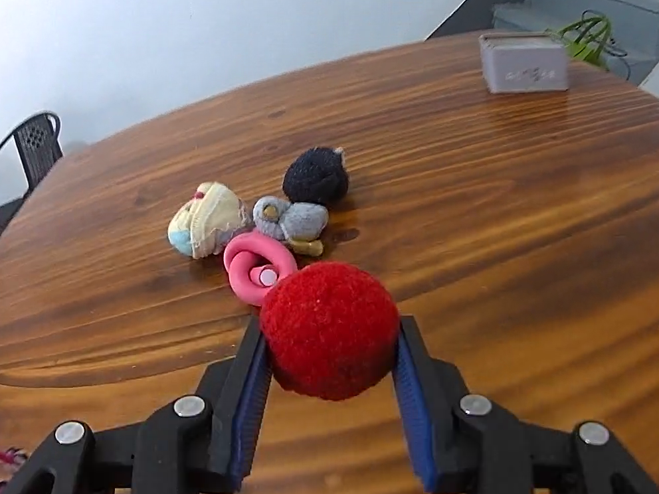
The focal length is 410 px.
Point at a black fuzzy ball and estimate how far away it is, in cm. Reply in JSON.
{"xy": [317, 176], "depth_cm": 32.0}
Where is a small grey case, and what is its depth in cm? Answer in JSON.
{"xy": [517, 60], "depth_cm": 42.9}
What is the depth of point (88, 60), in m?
1.681
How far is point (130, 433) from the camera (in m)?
0.071
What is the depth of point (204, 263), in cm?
32.5
